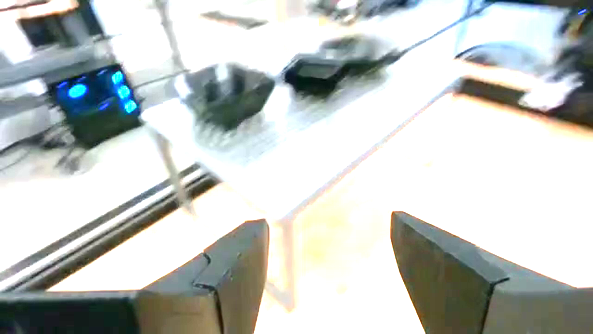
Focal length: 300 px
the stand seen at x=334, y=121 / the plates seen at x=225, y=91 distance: 0.11 metres
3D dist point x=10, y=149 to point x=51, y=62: 0.71 metres
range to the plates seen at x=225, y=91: 0.29 metres
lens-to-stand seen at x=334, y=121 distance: 0.29 metres
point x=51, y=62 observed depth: 1.88 metres
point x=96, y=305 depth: 0.04 metres
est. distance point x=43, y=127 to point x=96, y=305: 2.81 metres
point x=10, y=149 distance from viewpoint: 2.05 metres
